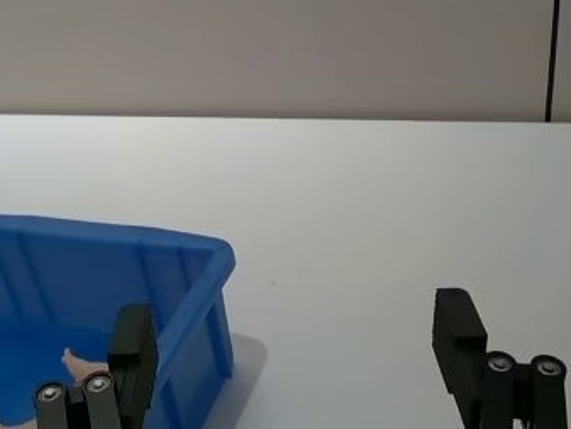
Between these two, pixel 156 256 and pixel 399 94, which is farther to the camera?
pixel 399 94

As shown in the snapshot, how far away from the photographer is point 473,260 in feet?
1.350

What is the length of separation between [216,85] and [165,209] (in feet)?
0.522

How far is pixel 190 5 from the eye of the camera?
56.2 centimetres

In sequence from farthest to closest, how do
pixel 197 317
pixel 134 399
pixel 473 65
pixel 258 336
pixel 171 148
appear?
1. pixel 171 148
2. pixel 473 65
3. pixel 258 336
4. pixel 197 317
5. pixel 134 399

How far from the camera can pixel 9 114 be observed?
670 mm

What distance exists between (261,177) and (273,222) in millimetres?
61

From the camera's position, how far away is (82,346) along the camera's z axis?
38.0cm

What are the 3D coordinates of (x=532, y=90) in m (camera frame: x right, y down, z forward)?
(0.198, -0.099, 0.529)

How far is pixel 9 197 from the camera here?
1.743 feet

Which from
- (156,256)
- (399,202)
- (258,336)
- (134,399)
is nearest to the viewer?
(134,399)

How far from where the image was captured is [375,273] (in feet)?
1.348

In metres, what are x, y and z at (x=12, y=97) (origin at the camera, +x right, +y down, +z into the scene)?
(-0.277, -0.119, 0.663)

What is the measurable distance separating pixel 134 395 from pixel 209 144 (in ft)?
1.382

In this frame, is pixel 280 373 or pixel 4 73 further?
pixel 4 73

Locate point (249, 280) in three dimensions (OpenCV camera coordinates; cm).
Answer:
(-2.2, 4.0, 41.7)

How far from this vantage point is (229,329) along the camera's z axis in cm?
38.4

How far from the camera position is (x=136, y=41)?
59.5 centimetres

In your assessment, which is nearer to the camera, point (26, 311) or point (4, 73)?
point (26, 311)

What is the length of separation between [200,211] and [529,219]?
0.739 ft

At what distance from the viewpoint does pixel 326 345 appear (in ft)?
1.208

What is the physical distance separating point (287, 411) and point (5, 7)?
47.1cm

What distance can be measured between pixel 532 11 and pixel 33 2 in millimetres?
433
